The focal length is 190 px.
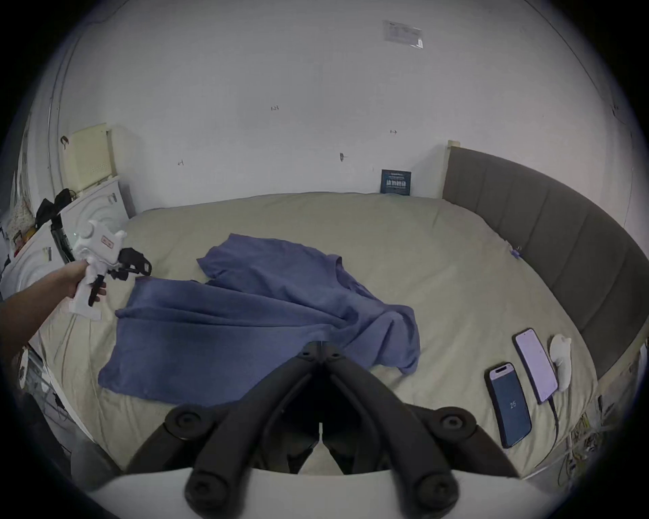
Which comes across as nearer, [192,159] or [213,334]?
[213,334]

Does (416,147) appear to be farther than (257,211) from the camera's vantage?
Yes

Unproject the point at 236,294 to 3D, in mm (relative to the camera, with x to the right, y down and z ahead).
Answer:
(-151, 60, 306)

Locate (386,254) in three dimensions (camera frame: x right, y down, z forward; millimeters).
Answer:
(156, -13, 464)

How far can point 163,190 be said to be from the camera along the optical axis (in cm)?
95.5

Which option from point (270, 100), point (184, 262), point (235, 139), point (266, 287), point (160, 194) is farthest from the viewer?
point (160, 194)

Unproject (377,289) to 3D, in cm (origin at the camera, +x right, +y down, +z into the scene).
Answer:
(10.6, 5.8, 37.1)

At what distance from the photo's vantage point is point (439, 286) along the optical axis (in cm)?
36.1

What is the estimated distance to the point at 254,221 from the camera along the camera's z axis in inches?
25.90

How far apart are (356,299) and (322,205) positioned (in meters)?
0.559

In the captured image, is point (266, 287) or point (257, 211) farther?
point (257, 211)

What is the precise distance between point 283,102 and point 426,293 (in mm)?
1027

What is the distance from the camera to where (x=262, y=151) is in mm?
882

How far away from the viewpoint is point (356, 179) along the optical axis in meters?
0.979

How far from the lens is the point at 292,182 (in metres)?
0.987

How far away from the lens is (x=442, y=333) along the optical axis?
0.275 m

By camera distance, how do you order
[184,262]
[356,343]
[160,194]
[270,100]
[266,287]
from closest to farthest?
1. [356,343]
2. [266,287]
3. [184,262]
4. [270,100]
5. [160,194]

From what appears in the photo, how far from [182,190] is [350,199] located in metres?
1.058

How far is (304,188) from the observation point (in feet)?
3.304

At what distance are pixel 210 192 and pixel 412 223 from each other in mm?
1108

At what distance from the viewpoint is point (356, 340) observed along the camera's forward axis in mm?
246

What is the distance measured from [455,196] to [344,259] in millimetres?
748

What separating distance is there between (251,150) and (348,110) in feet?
1.789
